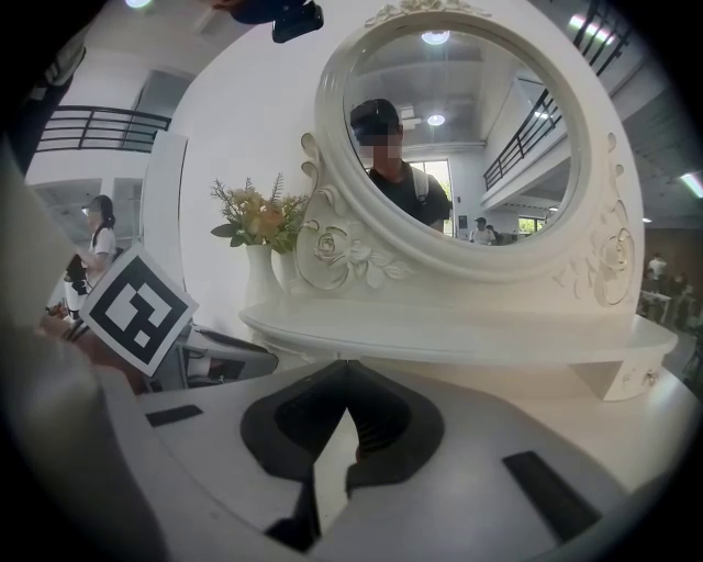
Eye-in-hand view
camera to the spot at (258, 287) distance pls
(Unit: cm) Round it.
32 cm

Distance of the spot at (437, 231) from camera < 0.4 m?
yes

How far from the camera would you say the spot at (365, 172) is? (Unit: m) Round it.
0.23 m

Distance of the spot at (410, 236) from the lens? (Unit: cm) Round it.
22 cm

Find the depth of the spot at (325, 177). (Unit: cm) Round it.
26 cm

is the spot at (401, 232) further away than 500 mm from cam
no

